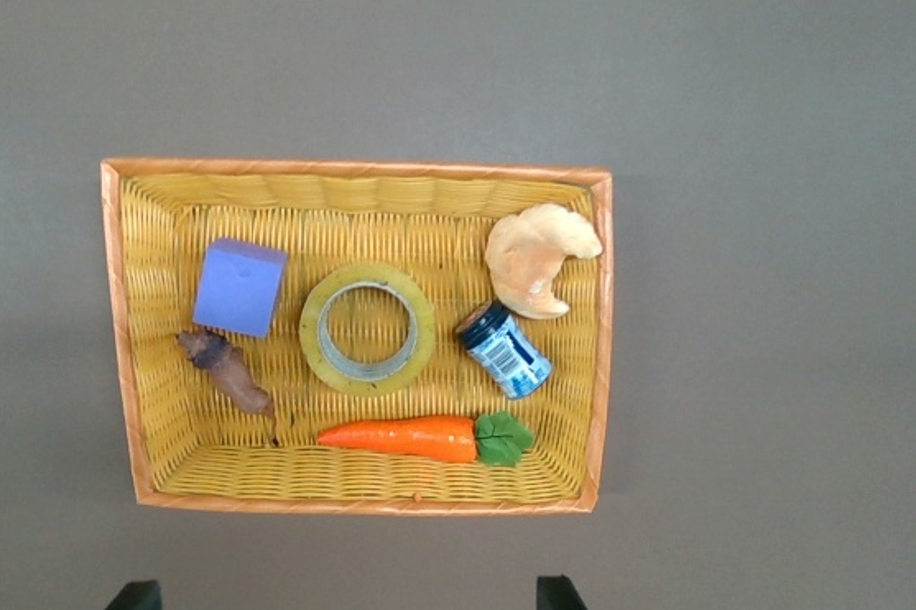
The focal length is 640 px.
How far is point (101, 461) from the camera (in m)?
0.593
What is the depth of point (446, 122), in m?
0.541
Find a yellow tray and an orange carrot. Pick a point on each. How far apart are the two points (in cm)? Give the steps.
Yellow tray: pixel (413, 217), depth ≈ 55.1 cm
Orange carrot: pixel (446, 439), depth ≈ 56.2 cm
Offset in the image plane ≈ 19.6 cm
Depth offset = 56.2 - 55.1 = 1.1 cm
Total distance = √(offset in the image plane² + depth offset²) = √(19.6² + 1.1²) = 19.6 cm
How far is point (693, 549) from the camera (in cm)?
61.8
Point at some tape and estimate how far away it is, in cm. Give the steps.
Pixel: (362, 378)
Edge pixels: (300, 329), (433, 329)
Apparent size = 433 - 300 = 133 px
Real size ≈ 10.9 cm
Distance from the camera = focal length · real size / apparent size = 640 · 10.9 / 133 = 52.5 cm
